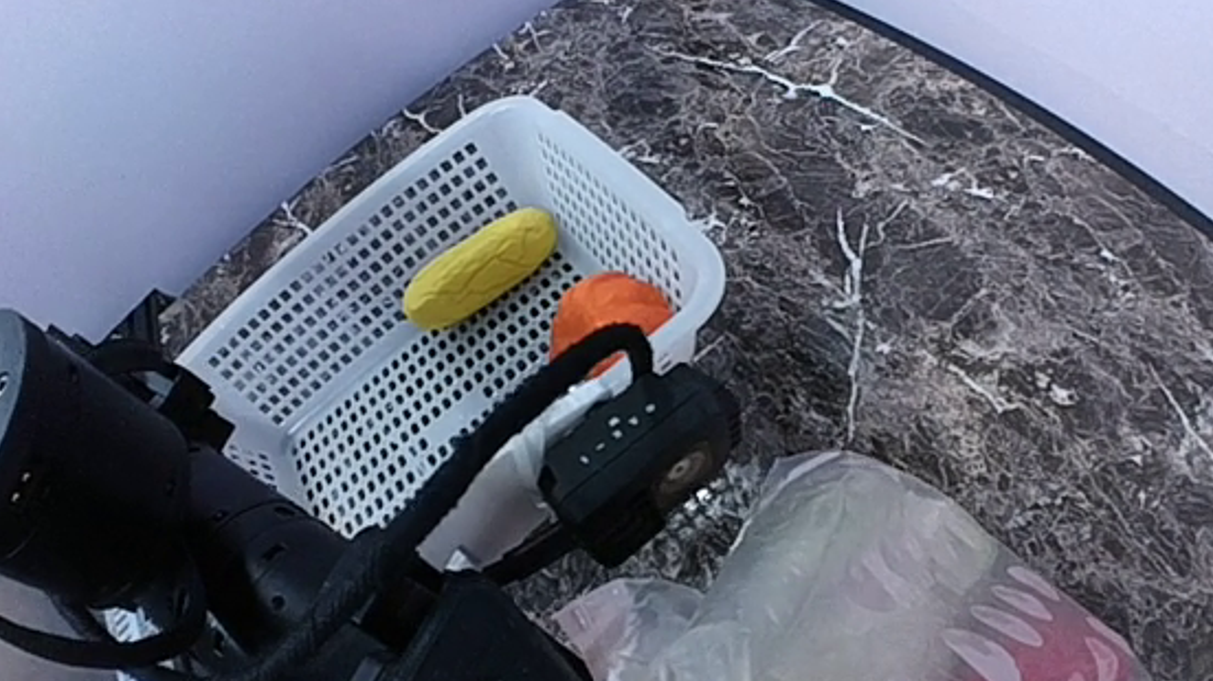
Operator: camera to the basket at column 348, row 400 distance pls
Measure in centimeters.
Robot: 53.5
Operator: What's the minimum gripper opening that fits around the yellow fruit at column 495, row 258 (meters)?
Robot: 0.044
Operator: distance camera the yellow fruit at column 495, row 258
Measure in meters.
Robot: 0.499
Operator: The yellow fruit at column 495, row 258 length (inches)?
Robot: 4.7
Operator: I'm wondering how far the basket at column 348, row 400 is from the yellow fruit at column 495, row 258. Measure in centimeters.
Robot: 15.9
